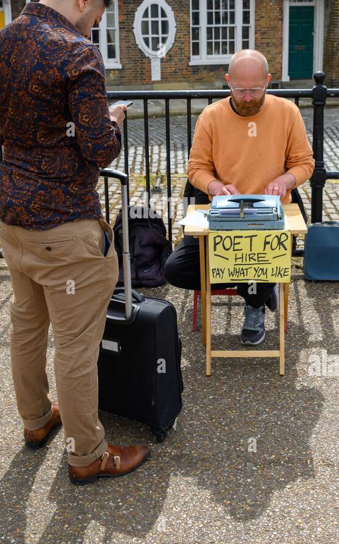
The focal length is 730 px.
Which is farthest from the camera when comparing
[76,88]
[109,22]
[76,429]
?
[109,22]

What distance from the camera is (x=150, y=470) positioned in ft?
10.9

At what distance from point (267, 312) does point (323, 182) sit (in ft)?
3.93

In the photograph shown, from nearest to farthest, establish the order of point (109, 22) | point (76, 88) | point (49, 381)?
point (76, 88) → point (49, 381) → point (109, 22)

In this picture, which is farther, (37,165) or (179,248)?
(179,248)

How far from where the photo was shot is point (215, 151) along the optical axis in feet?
15.0

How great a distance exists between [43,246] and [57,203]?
183mm

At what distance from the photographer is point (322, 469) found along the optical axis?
11.0 ft

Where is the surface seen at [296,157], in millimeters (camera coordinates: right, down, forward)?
(790, -713, 4515)

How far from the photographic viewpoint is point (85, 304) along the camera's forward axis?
9.70ft

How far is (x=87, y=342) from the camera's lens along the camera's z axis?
300 centimetres

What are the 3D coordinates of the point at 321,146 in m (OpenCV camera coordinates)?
(1.17, -0.96, 5.56)

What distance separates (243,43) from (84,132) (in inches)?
879

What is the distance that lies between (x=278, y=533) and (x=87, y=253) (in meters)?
1.33

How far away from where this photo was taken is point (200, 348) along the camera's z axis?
4.57 metres

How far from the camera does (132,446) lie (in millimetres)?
3418

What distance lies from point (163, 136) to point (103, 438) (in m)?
12.9

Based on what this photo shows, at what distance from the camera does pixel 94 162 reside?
2.84 meters

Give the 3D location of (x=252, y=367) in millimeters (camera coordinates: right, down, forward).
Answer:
(491, 560, 4338)

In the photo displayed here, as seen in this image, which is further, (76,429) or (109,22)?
(109,22)

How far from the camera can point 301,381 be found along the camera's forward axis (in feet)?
13.6

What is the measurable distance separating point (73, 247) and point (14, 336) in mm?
636

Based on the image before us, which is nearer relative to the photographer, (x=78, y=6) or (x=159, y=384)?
(x=78, y=6)
